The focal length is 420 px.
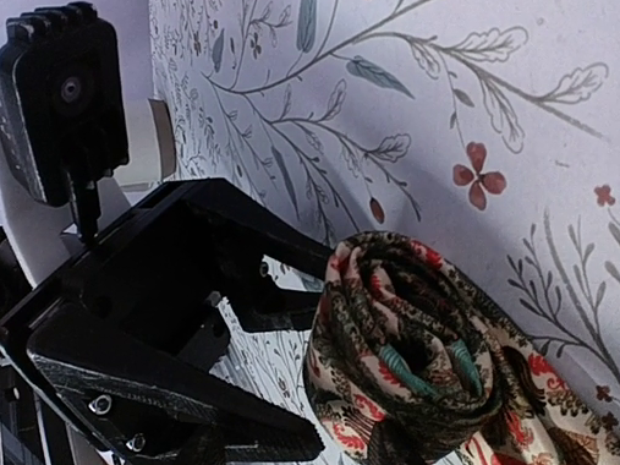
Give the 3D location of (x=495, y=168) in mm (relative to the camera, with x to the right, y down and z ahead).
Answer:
(39, -13, 81)

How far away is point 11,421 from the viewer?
4088 mm

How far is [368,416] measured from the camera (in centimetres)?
9.0

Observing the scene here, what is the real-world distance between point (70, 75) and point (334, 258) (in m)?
0.085

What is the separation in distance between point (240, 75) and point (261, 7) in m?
0.045

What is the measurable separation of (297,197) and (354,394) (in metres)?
0.098

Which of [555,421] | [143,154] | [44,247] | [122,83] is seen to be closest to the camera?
[555,421]

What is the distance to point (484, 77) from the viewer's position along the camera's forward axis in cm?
7.7

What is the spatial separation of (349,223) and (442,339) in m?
0.062

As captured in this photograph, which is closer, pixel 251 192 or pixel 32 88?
pixel 32 88

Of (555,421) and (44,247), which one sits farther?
(44,247)

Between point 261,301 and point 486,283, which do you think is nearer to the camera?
point 486,283

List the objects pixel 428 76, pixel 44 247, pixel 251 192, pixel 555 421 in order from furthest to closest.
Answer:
1. pixel 251 192
2. pixel 44 247
3. pixel 428 76
4. pixel 555 421

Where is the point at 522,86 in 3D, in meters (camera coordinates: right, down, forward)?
(0.041, -0.028, 0.070)

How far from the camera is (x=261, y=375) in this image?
31.0cm

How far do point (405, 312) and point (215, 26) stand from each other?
19.9cm

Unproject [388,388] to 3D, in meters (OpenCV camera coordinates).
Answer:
(0.017, 0.033, 0.083)

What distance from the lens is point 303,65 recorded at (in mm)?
141

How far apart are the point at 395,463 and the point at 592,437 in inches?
1.59

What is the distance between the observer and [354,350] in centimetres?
8.8

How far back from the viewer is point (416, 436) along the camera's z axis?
8.3cm

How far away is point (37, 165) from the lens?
0.308 feet

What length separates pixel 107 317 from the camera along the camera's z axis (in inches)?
4.76
